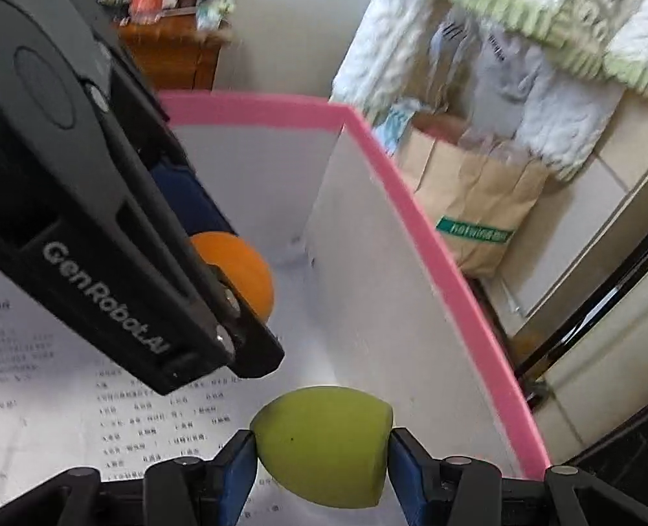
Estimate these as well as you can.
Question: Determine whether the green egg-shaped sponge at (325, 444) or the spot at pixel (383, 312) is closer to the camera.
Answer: the green egg-shaped sponge at (325, 444)

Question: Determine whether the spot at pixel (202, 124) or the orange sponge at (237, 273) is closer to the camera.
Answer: the orange sponge at (237, 273)

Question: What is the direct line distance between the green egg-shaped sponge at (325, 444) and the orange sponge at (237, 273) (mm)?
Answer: about 65 millimeters

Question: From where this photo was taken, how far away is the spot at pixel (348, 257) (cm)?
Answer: about 21.9 centimeters

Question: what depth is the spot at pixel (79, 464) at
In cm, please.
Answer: about 18.2 centimeters

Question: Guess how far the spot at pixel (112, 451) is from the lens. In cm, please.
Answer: about 19.1 centimeters

